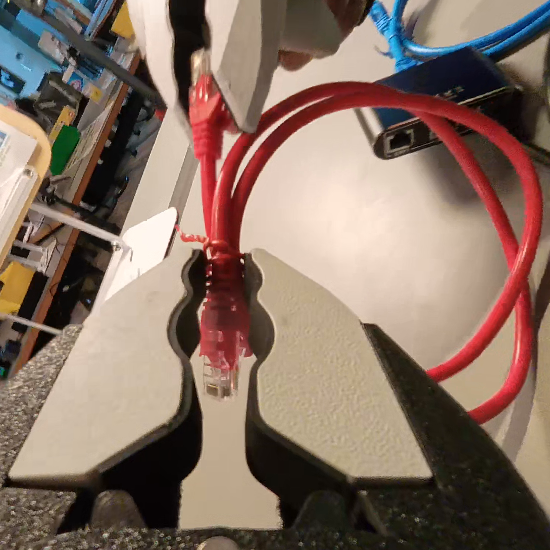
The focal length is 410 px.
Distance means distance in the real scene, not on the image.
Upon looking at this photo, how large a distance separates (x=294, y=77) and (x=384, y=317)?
1.001ft

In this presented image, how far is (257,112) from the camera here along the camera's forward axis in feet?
0.464

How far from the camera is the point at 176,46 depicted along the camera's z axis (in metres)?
0.154

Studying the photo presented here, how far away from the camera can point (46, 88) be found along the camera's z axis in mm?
2698

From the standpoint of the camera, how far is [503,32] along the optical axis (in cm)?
26.2

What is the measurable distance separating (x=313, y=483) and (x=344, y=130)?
31.5 centimetres

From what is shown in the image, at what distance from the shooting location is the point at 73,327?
0.087 meters

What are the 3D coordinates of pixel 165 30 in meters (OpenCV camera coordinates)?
(-0.043, -0.095, 0.157)

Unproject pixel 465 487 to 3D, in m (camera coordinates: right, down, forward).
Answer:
(0.028, 0.032, 0.065)

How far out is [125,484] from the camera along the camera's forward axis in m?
0.062

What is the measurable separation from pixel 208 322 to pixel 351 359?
0.193ft

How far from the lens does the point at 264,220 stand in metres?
0.363

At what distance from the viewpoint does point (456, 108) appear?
0.171m

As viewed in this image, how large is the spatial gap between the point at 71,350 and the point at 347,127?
0.306 meters

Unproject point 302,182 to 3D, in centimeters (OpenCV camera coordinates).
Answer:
(2.1, -7.7, 34.8)

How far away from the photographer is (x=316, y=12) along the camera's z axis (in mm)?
163
